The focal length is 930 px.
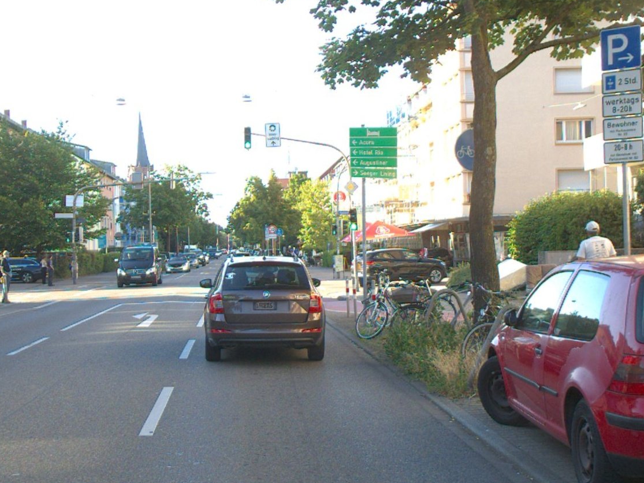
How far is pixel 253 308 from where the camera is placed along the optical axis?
40.5 feet

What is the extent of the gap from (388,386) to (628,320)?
5.43 metres

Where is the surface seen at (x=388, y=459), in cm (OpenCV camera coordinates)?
(50, 156, 705)

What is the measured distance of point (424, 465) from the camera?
6813mm

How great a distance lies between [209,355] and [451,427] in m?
5.37

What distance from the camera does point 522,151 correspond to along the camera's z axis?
54284 mm

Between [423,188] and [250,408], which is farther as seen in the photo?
[423,188]

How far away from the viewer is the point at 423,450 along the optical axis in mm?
7387

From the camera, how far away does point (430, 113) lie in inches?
2586

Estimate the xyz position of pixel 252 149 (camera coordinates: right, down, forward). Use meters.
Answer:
(-2.74, -3.43, 36.55)

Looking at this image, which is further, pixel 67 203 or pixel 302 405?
pixel 67 203

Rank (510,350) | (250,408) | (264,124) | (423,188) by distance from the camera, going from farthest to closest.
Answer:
1. (423,188)
2. (264,124)
3. (250,408)
4. (510,350)

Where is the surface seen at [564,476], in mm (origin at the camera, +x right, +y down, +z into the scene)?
(1637, 1518, 6408)

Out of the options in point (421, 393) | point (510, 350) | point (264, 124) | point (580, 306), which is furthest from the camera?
point (264, 124)

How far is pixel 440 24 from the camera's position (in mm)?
12918

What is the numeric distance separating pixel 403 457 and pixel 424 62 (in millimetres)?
6136

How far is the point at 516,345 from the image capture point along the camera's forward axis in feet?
25.4

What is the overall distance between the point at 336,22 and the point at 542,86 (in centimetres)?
4471

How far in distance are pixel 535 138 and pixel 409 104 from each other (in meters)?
18.4

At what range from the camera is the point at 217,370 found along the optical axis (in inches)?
482

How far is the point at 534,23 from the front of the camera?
45.0 ft

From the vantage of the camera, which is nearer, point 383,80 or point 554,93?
point 383,80

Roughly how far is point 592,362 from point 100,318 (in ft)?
60.0
